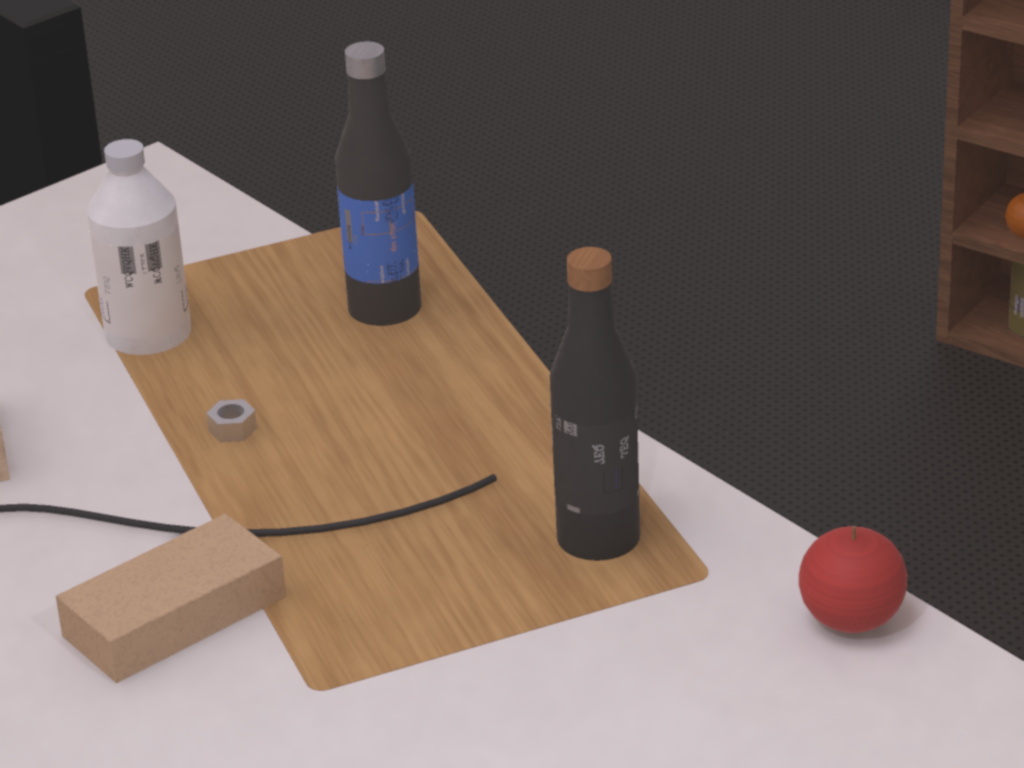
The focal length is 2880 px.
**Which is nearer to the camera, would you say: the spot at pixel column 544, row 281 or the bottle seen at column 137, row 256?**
bottle seen at column 137, row 256

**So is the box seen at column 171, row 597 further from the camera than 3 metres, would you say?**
No

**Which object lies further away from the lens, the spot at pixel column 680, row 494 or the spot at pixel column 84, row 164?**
spot at pixel column 84, row 164

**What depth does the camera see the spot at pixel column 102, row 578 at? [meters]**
1.99

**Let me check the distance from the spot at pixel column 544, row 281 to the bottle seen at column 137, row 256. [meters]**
1.91

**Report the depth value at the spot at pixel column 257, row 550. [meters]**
2.01

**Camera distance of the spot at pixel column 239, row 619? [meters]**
2.00

